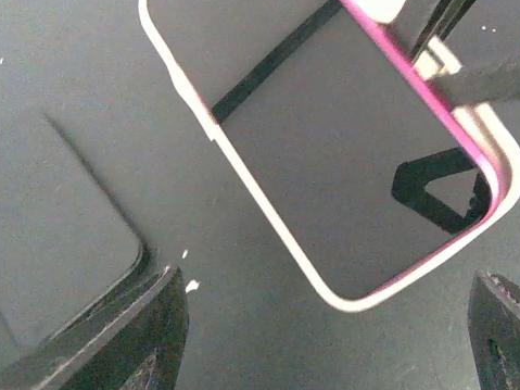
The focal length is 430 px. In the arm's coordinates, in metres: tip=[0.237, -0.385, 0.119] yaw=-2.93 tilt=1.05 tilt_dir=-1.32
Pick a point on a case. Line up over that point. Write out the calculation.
Case: pixel (345, 293)
Spot straight below the gripper: (346, 367)
Offset right in the picture ≈ 0.003 m
Offset up in the picture ≈ 0.013 m
Picture right, in the arm's axes = (cos(yaw), sin(yaw)) = (cos(-2.93), sin(-2.93)) = (-0.978, -0.210)
Picture up, in the arm's axes = (-sin(yaw), cos(yaw)) = (0.210, -0.978)
Move = offset right · picture right + offset up · picture up = 0.003 · (-0.978, -0.210) + 0.013 · (0.210, -0.978) = (0.000, -0.013) m
Goal = tip + move = (0.237, -0.385) + (0.000, -0.013) = (0.237, -0.398) m
Distance to move = √(0.000² + (-0.013)²) = 0.013 m
Lined up before moving (within 0.02 m)? 0.013 < 0.02, so yes
